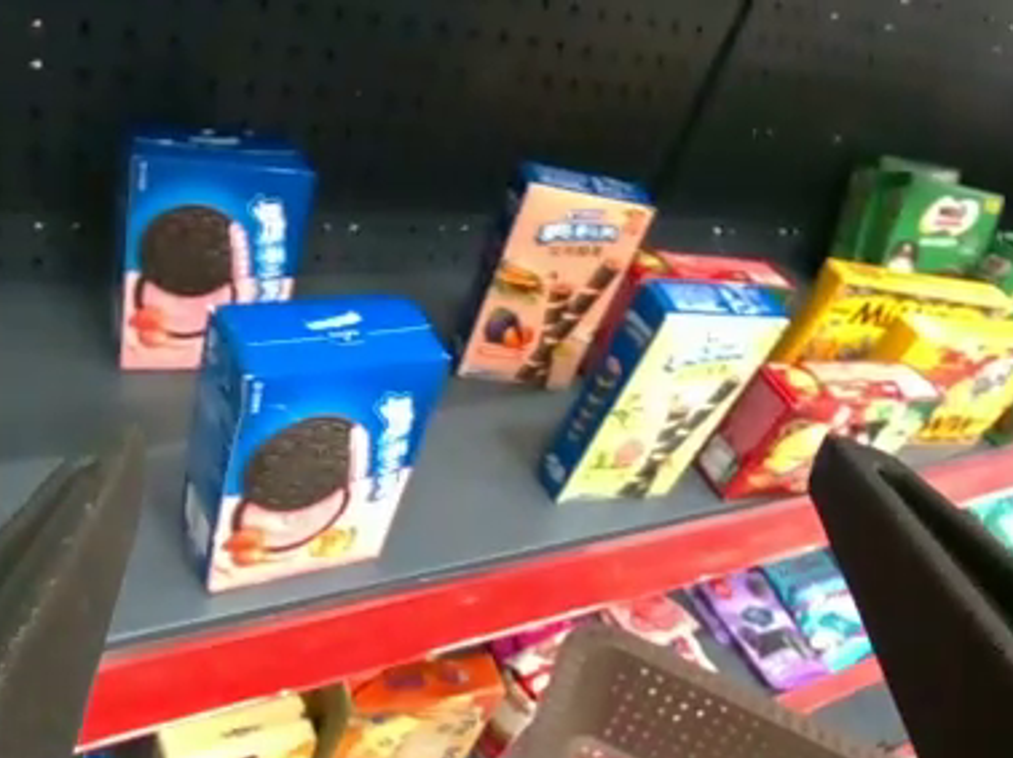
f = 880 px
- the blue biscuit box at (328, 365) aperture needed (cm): 10.6
